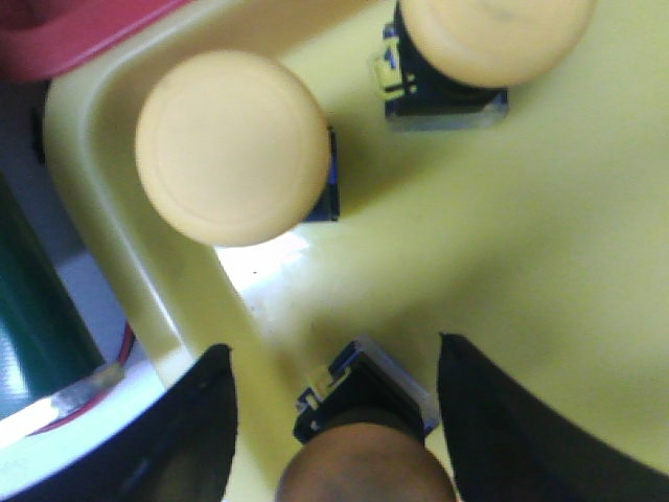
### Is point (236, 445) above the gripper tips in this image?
no

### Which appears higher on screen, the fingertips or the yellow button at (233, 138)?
the yellow button at (233, 138)

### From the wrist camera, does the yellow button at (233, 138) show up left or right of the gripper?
left

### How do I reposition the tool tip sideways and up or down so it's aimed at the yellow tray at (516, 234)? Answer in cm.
right by 6.0 cm / up by 1.1 cm

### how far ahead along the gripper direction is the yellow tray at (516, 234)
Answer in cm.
6.7 cm

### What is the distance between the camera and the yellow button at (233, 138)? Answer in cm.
10.0 cm

